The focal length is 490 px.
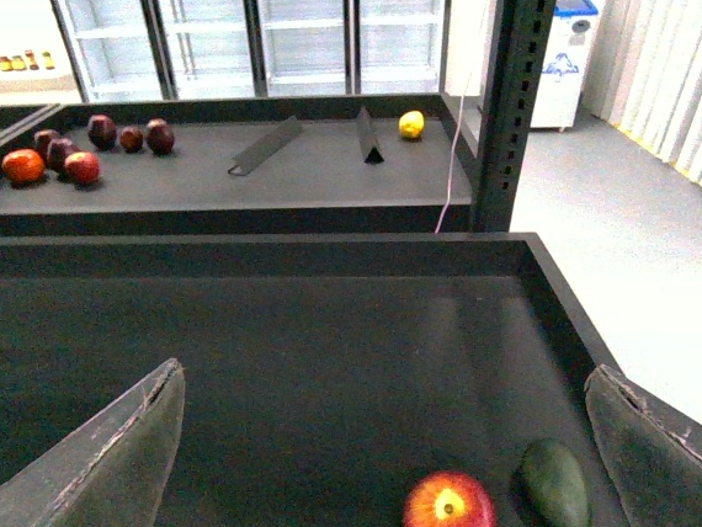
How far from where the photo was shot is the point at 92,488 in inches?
2.65

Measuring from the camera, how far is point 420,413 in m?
0.589

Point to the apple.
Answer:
(450, 517)

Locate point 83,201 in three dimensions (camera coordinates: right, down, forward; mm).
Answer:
(-615, -143, 1112)

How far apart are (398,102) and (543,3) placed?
92.8 cm

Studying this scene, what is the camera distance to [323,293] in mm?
798

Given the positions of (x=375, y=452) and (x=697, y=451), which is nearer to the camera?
(x=697, y=451)

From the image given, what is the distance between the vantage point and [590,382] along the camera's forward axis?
101 millimetres

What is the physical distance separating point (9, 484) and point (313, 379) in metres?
0.588

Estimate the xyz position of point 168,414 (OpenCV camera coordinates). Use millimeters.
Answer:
(-34, 28, 89)

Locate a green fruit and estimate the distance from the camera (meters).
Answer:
(554,485), 0.456 meters

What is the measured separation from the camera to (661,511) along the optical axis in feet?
0.260

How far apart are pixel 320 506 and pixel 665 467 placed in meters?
0.467

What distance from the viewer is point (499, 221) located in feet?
2.754

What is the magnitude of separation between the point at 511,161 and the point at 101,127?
3.855ft

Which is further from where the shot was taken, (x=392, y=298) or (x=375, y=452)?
(x=392, y=298)

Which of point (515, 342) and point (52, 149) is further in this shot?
point (52, 149)

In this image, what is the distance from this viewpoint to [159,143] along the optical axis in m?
1.345

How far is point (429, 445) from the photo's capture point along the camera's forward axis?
1.799 ft
